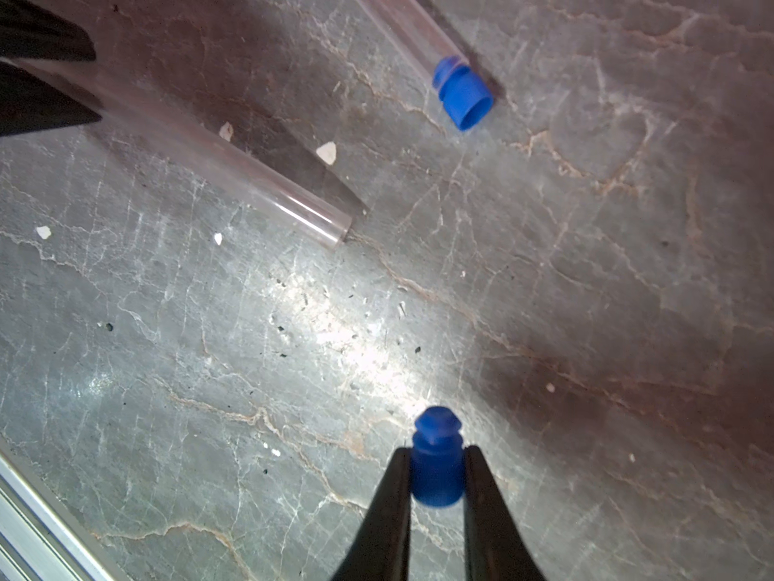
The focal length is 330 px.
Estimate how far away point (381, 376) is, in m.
0.14
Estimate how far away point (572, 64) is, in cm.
11.7
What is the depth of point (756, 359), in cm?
11.5
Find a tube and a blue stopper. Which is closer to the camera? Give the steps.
Tube: at (407, 25), depth ≈ 12.4 cm
Blue stopper: at (436, 463), depth ≈ 8.6 cm
Compare the depths: 8.6 < 12.4
Closer to the camera: blue stopper
